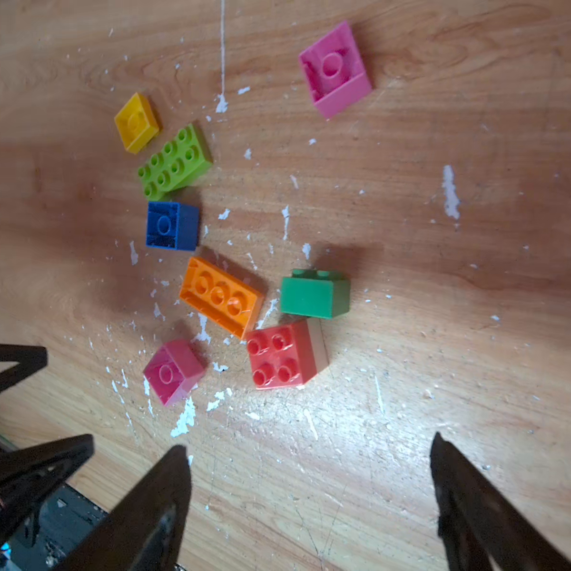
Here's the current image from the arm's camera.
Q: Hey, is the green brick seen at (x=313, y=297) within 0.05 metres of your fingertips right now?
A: no
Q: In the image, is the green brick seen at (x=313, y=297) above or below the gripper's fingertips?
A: above
